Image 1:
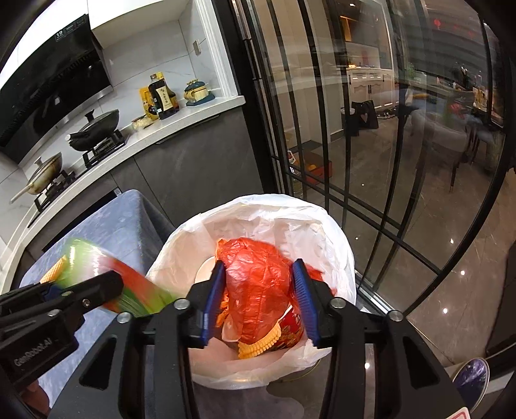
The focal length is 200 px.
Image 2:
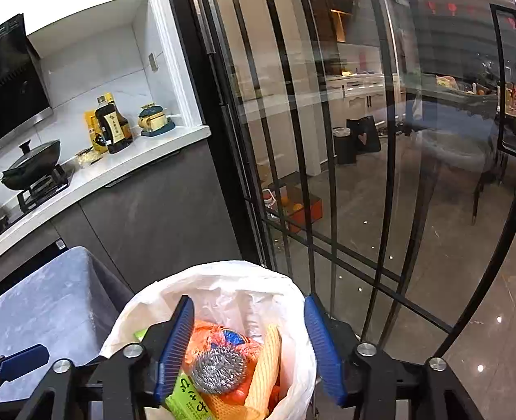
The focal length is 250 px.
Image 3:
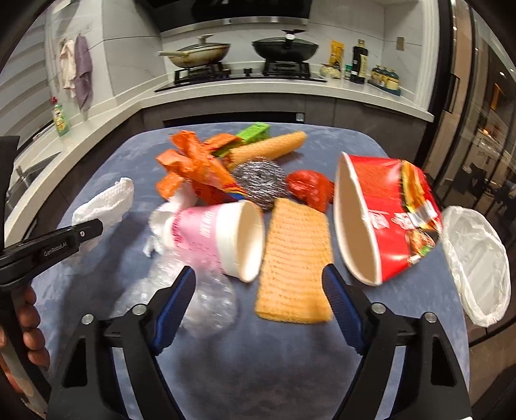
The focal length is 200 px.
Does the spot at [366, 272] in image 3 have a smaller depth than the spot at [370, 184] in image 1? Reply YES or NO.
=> YES
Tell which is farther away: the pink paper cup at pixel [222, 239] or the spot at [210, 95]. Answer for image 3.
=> spot at [210, 95]
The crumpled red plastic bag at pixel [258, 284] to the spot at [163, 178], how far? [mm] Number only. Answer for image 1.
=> 810
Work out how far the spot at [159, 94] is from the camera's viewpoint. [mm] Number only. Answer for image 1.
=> 784
